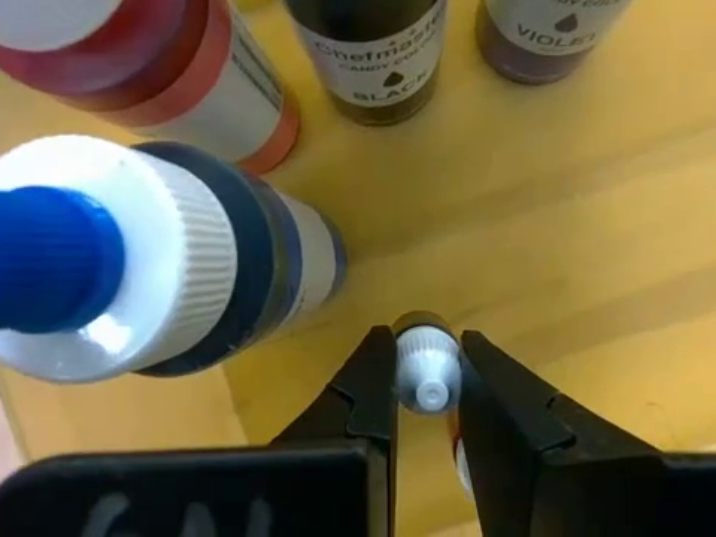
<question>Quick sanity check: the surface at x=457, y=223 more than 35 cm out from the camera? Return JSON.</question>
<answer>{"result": false}</answer>
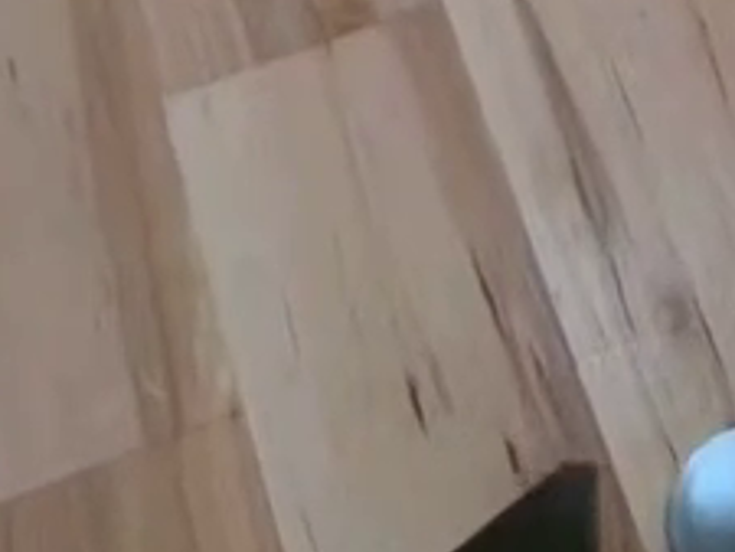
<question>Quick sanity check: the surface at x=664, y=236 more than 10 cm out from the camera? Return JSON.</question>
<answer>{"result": true}</answer>
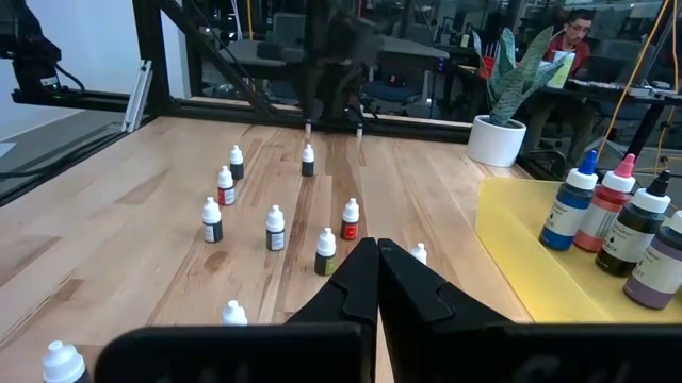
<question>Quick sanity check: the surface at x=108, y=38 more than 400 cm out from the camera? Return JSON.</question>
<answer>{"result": false}</answer>
